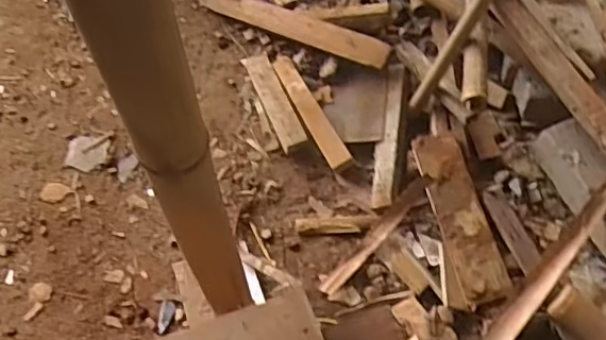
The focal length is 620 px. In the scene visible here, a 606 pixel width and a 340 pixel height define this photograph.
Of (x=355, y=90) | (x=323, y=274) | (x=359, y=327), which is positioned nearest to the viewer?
(x=359, y=327)

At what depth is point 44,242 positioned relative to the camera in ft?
4.798

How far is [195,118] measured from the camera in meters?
0.467

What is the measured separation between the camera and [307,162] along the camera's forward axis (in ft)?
4.959

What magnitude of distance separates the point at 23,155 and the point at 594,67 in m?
1.414

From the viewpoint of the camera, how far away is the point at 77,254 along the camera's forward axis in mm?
1438

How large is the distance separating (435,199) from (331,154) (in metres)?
0.266

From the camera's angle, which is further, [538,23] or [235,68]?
[235,68]

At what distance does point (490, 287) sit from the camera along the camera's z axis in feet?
4.239

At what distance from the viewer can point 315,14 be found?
5.336 feet

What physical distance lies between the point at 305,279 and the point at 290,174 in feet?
0.885

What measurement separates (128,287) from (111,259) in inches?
3.29

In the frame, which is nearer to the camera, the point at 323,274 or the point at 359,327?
the point at 359,327

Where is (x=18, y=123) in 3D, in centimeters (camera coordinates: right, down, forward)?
(-75.6, -12.3, 164.8)

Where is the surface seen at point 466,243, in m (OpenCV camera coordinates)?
(0.350, 0.159, 1.332)

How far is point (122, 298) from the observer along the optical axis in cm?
138.1

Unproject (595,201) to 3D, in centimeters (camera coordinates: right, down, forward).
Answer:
(61.1, 6.5, 129.3)

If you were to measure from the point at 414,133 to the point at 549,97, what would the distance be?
1.050 feet

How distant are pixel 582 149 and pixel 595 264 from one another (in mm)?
250

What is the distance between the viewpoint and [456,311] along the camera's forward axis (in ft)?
4.267

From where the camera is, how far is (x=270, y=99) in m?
1.577

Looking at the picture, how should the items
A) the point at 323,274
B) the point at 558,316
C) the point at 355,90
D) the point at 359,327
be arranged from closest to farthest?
the point at 359,327
the point at 558,316
the point at 323,274
the point at 355,90
